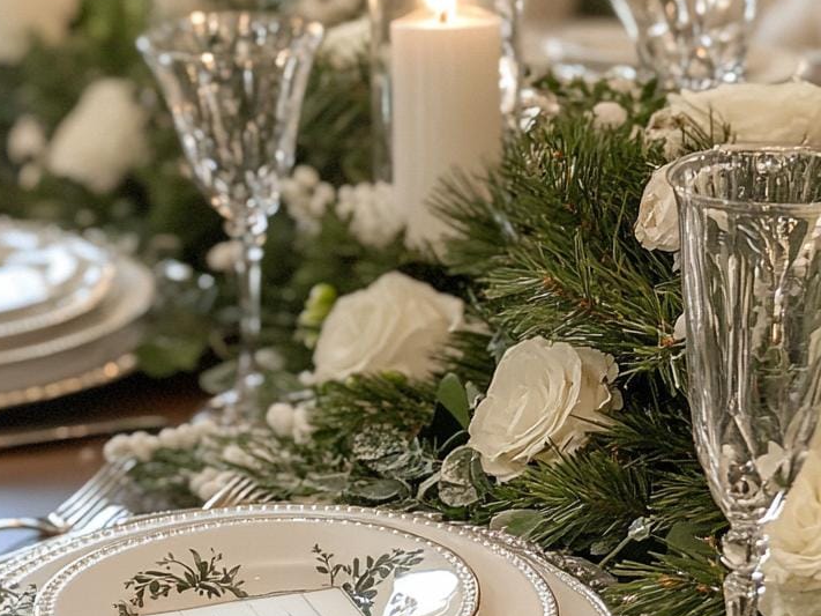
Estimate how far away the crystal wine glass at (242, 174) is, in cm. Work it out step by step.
Edges: (298, 17), (232, 402)
Physical size: about 22.4 cm
Size in pixels = sqrt((298 - 232)^2 + (402 - 17)^2) = 391 px
Focal length: about 1890 px
Depth = focal length * physical size / size in pixels = 1890 * 22.4 / 391 = 108.3 cm
